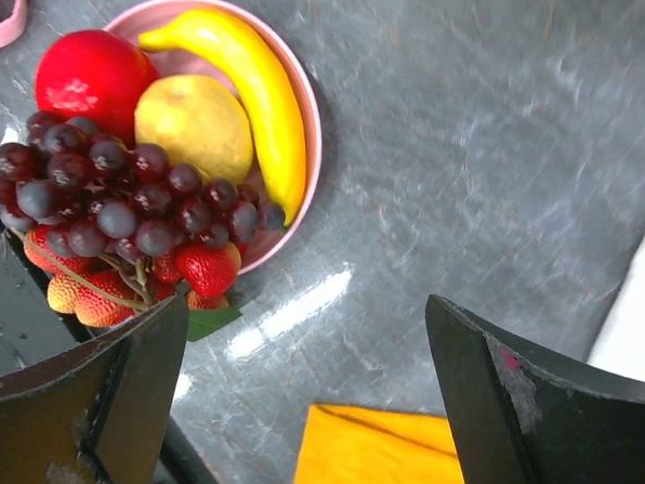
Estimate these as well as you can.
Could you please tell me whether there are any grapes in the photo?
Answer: Yes, there is a bunch of dark grapes.
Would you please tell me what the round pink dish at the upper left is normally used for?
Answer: It is normally used for holding or serving food.
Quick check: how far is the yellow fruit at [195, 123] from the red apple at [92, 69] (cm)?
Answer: 7.6
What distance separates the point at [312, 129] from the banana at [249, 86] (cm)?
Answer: 4.9
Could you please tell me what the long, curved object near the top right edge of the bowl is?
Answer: A yellow banana.
